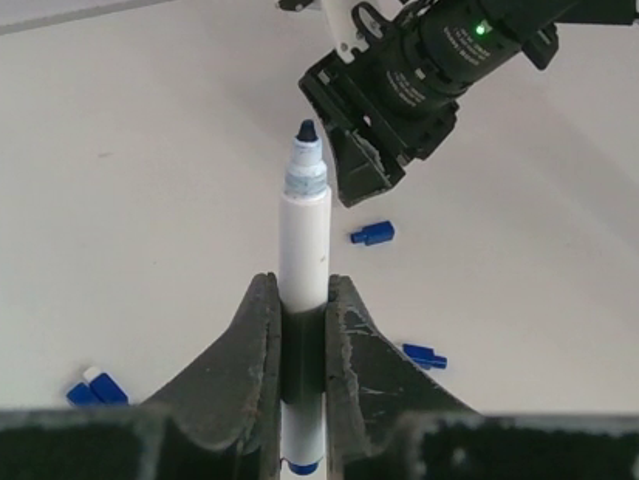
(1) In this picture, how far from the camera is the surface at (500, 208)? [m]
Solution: The camera is 0.586 m from the surface at (500, 208).
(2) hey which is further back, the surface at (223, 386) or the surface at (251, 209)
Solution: That's the surface at (251, 209).
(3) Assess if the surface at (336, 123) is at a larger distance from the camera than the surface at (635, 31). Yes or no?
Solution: No
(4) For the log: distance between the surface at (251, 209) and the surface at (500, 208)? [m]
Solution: Somewhere around 0.220 m.
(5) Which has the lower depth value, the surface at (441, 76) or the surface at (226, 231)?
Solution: The surface at (441, 76) is the nearer one.
